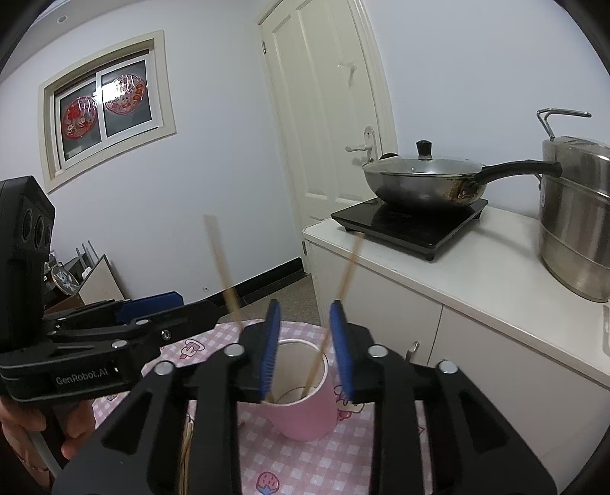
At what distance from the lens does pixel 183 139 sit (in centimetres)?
124.2

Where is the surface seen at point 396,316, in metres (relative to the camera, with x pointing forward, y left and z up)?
(0.405, -0.173, -0.128)

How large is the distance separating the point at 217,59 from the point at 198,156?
0.723 metres

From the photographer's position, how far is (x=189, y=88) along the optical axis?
114.0cm

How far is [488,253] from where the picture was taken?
0.351 m

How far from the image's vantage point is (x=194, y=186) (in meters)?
1.371

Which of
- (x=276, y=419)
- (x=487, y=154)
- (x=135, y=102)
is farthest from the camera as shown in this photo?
(x=135, y=102)

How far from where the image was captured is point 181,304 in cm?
17.2

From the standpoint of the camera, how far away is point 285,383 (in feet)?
0.835

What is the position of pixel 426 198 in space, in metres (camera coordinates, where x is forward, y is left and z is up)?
(0.408, -0.238, 0.096)

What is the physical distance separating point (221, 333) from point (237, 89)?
61.16 inches

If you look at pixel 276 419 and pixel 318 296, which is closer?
pixel 276 419

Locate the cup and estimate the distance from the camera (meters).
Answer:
(309, 411), 0.173 meters

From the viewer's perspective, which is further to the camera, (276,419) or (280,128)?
(280,128)

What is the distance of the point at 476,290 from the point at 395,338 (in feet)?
0.656

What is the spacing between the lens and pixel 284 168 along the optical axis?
1612 millimetres

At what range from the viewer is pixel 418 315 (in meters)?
0.355

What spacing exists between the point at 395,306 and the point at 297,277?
4.904 feet
